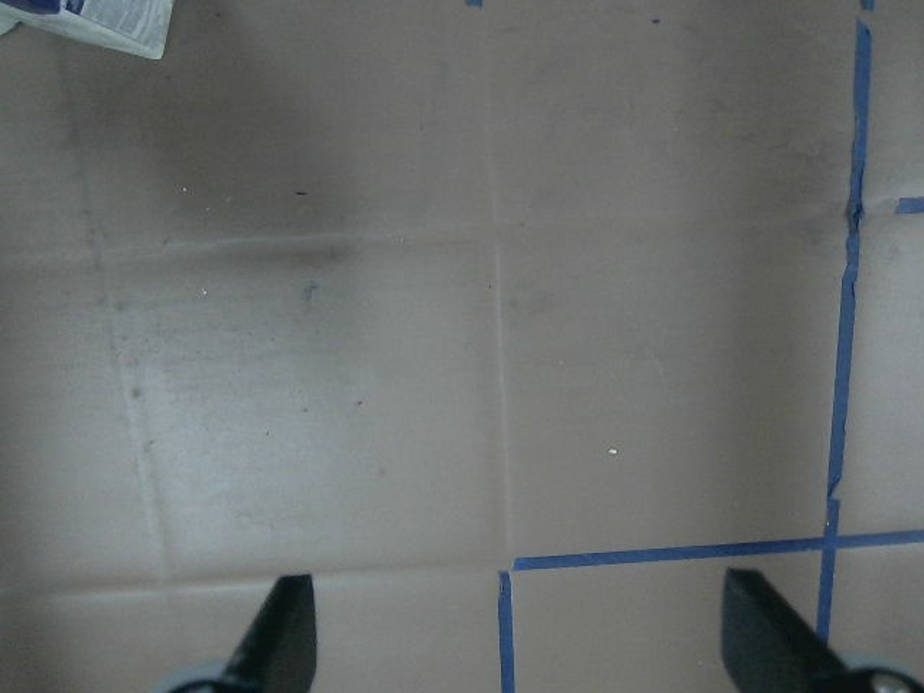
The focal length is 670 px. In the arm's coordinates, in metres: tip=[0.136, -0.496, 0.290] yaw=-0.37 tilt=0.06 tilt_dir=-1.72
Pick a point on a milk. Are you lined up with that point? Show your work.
Milk: at (101, 22)
Going straight down, the gripper lands at: (477, 358)
Gap right in the picture ≈ -0.189 m
Gap up in the picture ≈ 0.193 m
Picture right, in the arm's axes = (cos(yaw), sin(yaw)) = (cos(-0.37), sin(-0.37)) = (0.932, -0.362)
Picture up, in the arm's axes = (-sin(yaw), cos(yaw)) = (0.362, 0.932)
Move = gap right × picture right + gap up × picture up = -0.189 × (0.932, -0.362) + 0.193 × (0.362, 0.932) = (-0.106, 0.248) m
Goal = tip + move = (0.136, -0.496) + (-0.106, 0.248) = (0.030, -0.248) m
Length of the move = √((-0.106)² + 0.248²) = 0.270 m
Lined up (within 0.02 m)? 0.270 ≥ 0.02, so no
